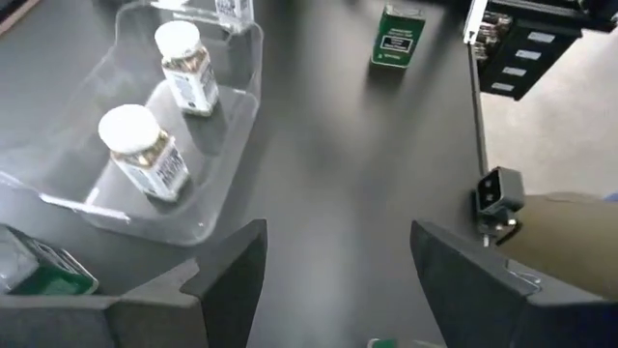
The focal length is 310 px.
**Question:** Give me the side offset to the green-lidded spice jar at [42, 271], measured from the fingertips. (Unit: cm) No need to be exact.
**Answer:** From here, 22 centimeters to the left.

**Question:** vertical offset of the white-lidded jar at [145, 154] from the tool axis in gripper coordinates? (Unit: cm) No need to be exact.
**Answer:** Move the gripper 2 centimeters down.

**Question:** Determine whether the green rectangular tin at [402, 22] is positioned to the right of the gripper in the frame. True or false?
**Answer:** true

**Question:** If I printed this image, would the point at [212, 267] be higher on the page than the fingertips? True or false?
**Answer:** False.

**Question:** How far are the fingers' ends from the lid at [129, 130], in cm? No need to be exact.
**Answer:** Estimated at 24 centimeters.

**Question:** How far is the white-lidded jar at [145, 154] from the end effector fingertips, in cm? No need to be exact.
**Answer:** Roughly 23 centimeters.

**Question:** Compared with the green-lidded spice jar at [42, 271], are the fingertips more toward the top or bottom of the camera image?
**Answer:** The fingertips are closer to the top edge than the green-lidded spice jar at [42, 271].

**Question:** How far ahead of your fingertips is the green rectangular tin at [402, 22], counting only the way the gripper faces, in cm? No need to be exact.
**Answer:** 38 centimeters ahead.

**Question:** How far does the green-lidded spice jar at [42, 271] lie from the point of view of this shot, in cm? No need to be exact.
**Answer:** Estimated at 24 centimeters.

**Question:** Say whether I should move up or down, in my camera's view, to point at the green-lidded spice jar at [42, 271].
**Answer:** The gripper should go down.

